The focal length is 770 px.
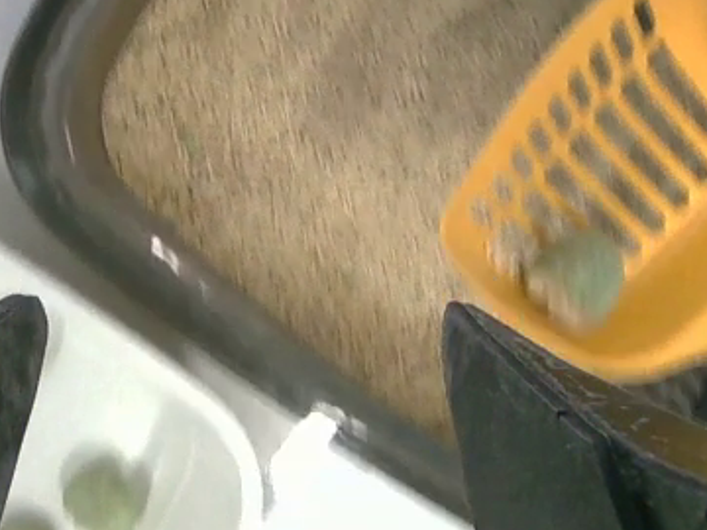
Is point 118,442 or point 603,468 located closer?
point 603,468

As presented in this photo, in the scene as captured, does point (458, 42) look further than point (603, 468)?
Yes

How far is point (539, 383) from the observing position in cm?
11.0

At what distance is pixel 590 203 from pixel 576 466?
0.162 meters

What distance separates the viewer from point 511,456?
0.384ft

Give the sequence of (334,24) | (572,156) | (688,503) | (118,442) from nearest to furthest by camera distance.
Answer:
(688,503) → (572,156) → (334,24) → (118,442)

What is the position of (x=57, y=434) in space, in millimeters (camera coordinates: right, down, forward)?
(-140, 81, 356)

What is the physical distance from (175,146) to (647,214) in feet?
0.598

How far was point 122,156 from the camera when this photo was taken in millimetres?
305

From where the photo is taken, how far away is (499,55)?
37.3 centimetres

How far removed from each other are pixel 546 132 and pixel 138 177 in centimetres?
16.5

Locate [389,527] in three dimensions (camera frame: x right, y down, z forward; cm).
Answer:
(1.8, 13.9, 42.1)

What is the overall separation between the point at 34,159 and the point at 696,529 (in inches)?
10.26

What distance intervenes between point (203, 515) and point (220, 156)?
0.522 feet

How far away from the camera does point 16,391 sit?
13.2 cm

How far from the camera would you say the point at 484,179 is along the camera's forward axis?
23.2 centimetres

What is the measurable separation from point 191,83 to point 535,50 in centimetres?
16.9

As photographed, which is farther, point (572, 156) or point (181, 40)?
point (181, 40)

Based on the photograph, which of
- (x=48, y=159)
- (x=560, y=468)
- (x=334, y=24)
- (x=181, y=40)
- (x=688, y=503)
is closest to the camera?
(x=688, y=503)

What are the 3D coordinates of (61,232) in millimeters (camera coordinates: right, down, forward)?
(-112, -12, 286)

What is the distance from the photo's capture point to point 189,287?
295mm

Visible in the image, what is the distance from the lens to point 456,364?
14.4 cm

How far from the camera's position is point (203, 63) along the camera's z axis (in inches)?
12.51
